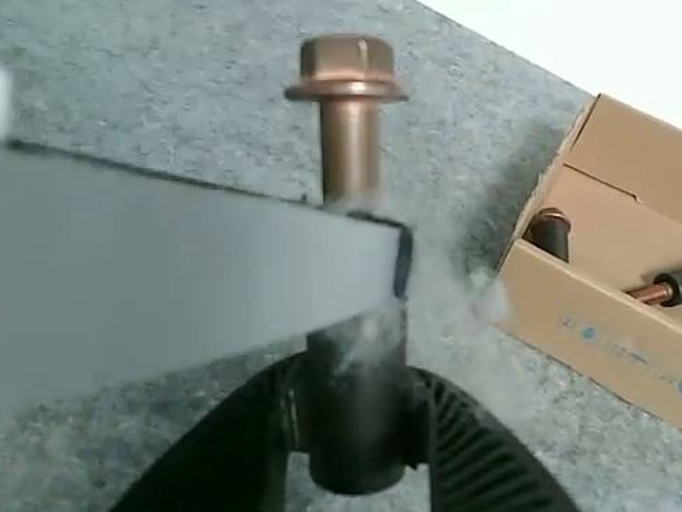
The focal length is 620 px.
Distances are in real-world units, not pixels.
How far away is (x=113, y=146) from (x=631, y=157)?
0.937 feet

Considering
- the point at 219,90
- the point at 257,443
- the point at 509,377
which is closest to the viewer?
the point at 257,443

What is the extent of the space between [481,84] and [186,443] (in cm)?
40.8

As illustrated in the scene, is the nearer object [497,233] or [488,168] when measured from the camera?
[497,233]

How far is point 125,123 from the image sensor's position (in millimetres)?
343

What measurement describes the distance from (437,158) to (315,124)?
7.7 centimetres

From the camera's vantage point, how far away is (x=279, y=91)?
392 millimetres

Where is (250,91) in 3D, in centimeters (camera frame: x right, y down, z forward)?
(-5.5, -10.0, 38.6)

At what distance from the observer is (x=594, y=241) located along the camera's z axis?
1.142 ft

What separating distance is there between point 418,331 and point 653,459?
114 millimetres

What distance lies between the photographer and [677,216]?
357 millimetres

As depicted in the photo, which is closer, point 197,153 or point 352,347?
point 352,347

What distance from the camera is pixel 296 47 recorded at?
433 mm

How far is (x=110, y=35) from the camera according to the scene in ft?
1.306

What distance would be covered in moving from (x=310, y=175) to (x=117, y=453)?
0.572 ft

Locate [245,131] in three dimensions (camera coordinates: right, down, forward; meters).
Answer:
(-0.054, -0.070, 0.357)

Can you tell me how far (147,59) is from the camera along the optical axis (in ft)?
1.273

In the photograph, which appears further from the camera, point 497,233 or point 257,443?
point 497,233

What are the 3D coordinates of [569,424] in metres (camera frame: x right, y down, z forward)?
(0.098, 0.073, 0.260)

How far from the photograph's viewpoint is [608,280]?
12.90 inches

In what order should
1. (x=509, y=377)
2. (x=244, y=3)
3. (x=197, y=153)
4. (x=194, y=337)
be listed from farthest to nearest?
(x=244, y=3)
(x=197, y=153)
(x=509, y=377)
(x=194, y=337)

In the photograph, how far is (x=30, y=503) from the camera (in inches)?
8.19

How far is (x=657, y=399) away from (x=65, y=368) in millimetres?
263
